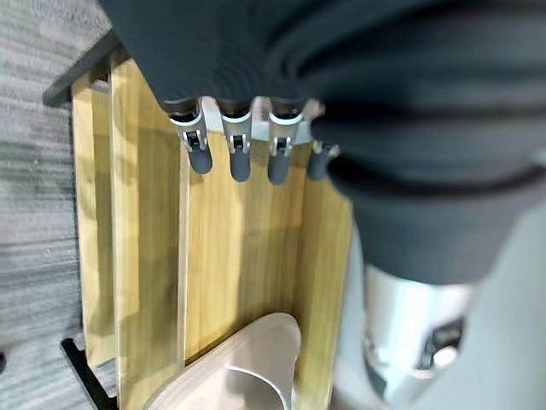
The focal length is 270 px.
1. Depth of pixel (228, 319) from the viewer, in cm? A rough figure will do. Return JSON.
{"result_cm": 32}
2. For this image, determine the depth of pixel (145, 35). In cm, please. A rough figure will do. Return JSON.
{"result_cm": 6}
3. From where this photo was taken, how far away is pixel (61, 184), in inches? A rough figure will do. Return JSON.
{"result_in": 20}
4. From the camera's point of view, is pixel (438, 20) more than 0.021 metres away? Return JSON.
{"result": true}
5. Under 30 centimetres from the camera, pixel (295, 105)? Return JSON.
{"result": true}
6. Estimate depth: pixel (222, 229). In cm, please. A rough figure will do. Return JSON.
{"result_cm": 29}
